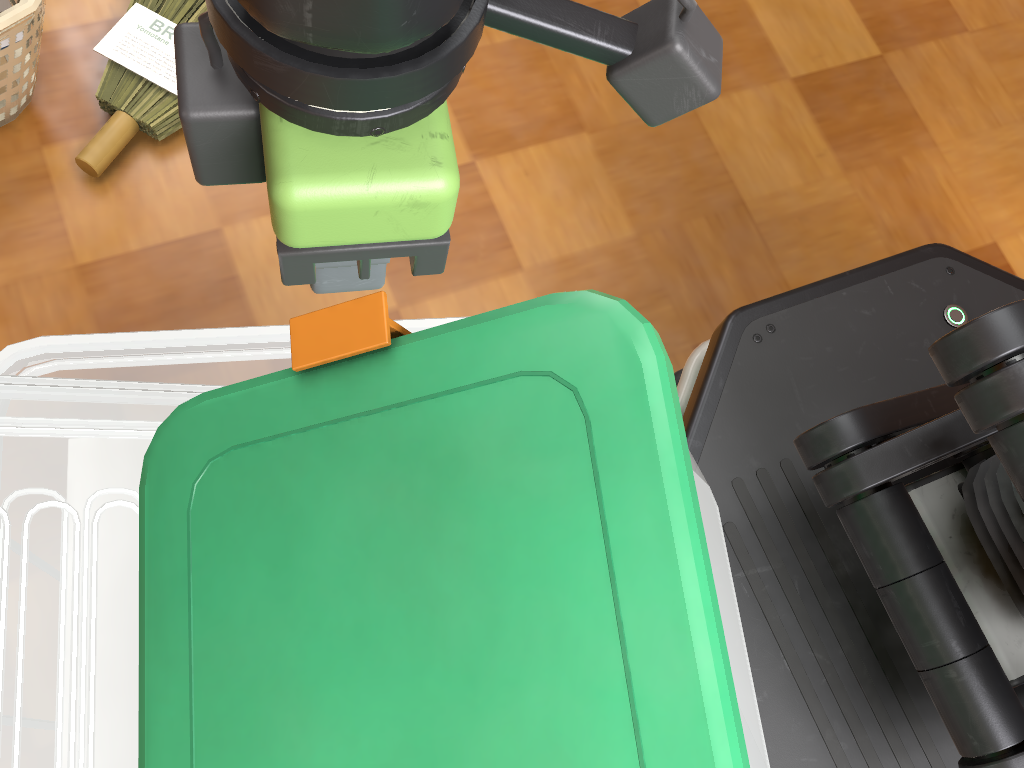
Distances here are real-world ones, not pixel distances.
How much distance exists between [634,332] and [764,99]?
0.901 meters

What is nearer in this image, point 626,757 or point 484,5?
point 484,5

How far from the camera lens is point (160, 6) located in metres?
1.057

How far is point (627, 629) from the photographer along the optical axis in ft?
1.180

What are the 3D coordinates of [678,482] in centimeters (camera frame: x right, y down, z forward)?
(6.3, 3.7, 36.9)

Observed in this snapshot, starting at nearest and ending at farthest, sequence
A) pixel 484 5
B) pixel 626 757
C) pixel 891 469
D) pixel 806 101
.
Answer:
pixel 484 5
pixel 626 757
pixel 891 469
pixel 806 101

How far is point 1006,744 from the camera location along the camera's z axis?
21.44 inches

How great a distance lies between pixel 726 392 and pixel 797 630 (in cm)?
18.6

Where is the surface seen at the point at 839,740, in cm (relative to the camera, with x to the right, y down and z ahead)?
(22.9, 25.0, 68.2)

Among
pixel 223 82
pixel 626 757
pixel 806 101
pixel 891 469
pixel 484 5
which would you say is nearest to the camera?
pixel 484 5

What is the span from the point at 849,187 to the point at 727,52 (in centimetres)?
22.7

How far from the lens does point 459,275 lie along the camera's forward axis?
1.035 metres

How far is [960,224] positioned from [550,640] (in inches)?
39.51

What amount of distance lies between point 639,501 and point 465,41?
0.644 feet

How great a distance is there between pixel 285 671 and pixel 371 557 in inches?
2.37

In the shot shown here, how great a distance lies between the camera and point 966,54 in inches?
50.19

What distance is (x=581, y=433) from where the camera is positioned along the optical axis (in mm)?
387

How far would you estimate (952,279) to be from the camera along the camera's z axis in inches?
33.02

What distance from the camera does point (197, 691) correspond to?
42.2 centimetres

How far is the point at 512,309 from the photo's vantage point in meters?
0.416

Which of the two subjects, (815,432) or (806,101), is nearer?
(815,432)

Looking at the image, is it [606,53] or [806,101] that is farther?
[806,101]

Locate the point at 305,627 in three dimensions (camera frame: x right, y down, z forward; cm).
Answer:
(-8.7, 10.3, 41.1)
